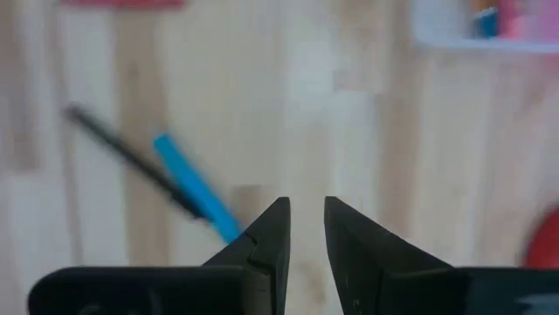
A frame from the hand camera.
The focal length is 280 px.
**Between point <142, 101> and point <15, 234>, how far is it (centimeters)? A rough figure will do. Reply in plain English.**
I'd say 15 centimeters.

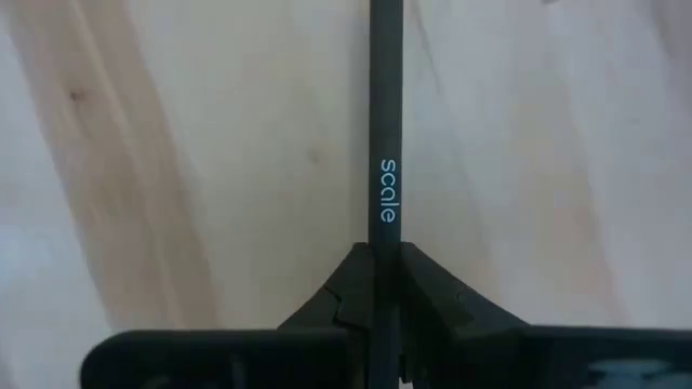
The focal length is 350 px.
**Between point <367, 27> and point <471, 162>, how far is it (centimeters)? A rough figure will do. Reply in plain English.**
I'd say 6 centimeters.

